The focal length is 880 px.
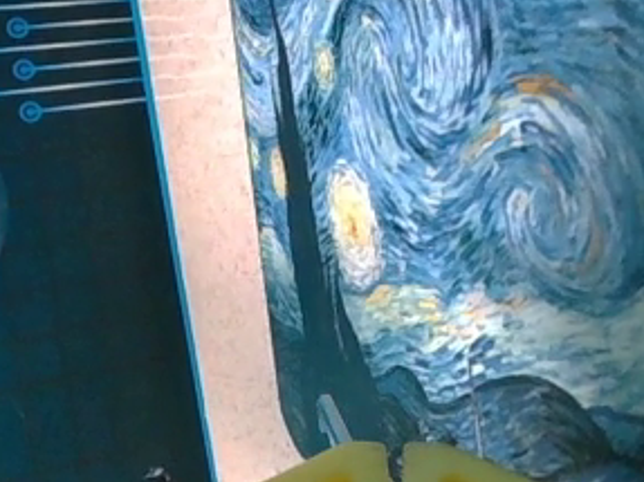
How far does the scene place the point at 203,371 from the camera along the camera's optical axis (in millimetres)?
690

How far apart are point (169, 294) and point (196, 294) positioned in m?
0.117

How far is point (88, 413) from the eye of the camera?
757 millimetres

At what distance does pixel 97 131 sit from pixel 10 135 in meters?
0.071

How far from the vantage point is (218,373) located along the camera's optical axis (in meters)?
0.641

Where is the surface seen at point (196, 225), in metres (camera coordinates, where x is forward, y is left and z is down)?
(0.638, 0.089, -0.012)

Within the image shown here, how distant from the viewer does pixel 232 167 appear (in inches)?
20.49

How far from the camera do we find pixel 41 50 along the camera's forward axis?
758mm

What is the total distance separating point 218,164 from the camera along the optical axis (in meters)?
0.549

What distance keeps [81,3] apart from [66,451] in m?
0.380

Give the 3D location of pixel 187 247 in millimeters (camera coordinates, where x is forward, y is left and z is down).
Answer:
(676, 101, 4)

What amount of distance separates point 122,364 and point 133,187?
151 millimetres

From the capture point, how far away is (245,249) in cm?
52.2

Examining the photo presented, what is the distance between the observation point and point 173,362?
0.783 meters

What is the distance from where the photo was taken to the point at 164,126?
2.258 ft

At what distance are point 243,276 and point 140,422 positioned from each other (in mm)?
287

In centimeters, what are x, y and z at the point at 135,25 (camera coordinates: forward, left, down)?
(78.6, 16.6, -19.3)
